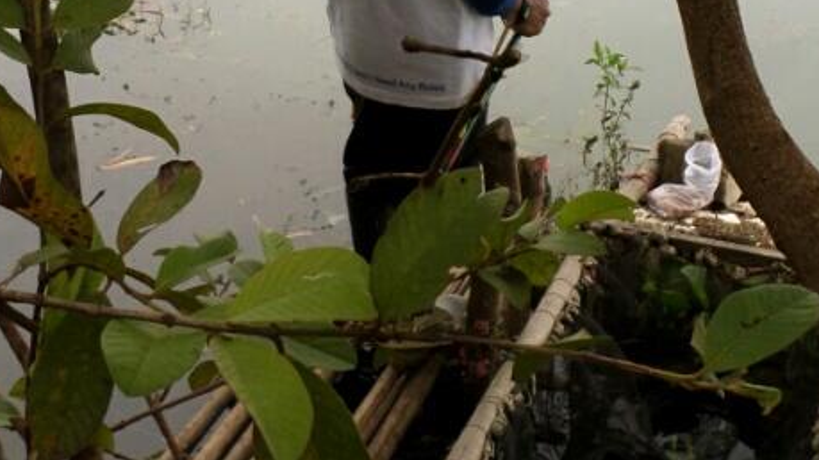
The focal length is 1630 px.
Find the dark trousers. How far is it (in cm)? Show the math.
Pixel: (391, 157)
Endpoints: (350, 234), (425, 106)
Span in pixels = sqrt((425 - 350)^2 + (234 - 106)^2) = 148 px
Actual span ≈ 27.5 cm
Depth = focal length * actual span / span in pixels = 1630 * 27.5 / 148 = 302.9 cm
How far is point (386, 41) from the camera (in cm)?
286.5
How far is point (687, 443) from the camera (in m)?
3.05
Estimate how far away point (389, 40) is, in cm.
285.6
